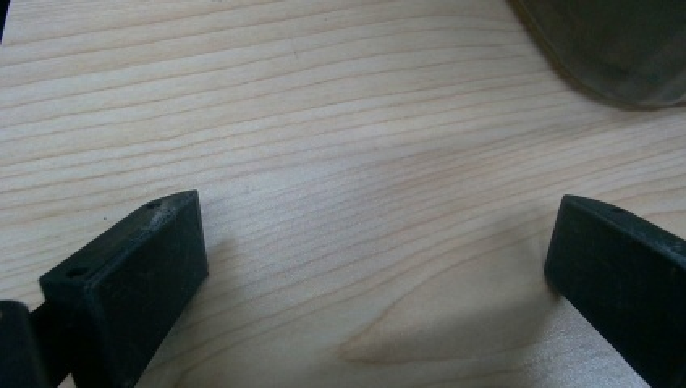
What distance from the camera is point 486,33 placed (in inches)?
5.33

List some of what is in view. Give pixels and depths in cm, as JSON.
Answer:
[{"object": "container", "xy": [615, 49], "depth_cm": 12.0}]

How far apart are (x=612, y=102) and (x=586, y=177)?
0.034m

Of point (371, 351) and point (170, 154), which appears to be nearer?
point (371, 351)

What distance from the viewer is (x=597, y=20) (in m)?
0.122

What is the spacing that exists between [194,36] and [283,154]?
65 mm

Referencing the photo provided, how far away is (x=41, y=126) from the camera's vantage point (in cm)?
11.6

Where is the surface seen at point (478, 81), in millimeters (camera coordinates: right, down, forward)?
(48, -40, 125)

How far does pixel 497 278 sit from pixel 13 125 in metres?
0.160

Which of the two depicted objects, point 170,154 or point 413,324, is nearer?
point 413,324

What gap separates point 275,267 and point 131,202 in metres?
0.049

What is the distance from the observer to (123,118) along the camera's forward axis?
0.117 metres

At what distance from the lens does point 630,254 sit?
0.063 meters

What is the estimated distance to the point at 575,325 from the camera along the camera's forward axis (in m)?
0.090

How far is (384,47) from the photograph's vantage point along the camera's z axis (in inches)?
5.18

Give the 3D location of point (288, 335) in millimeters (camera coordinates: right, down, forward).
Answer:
(-14, 36, 89)

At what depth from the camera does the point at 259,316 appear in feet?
0.299
